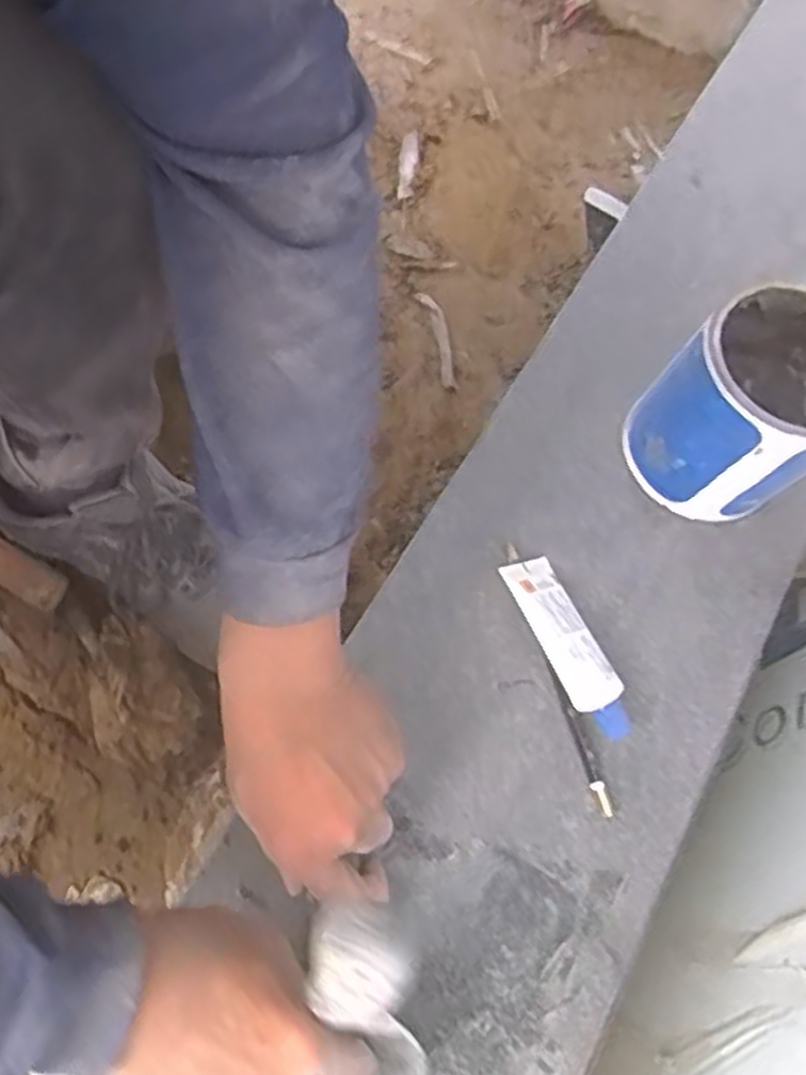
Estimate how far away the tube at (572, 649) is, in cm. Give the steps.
Endpoints: (522, 560), (622, 739)
Actual span ≈ 12.0 cm
Apparent span = √((622 - 522)² + (739 - 560)²) = 205 px
Focal length ≈ 820 px
Depth = focal length × actual span / apparent span = 820 × 12.0 / 205 = 48.0 cm
